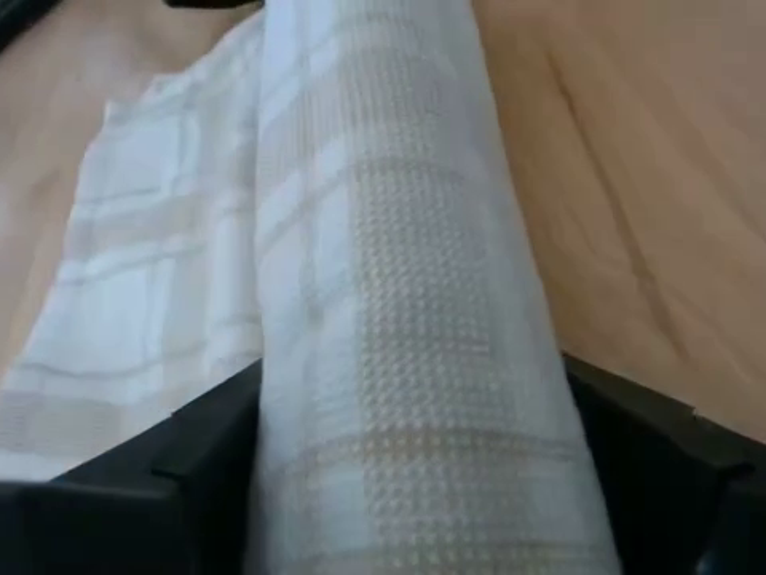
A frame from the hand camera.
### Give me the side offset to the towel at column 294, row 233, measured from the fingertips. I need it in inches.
I'd say 1 in to the left.

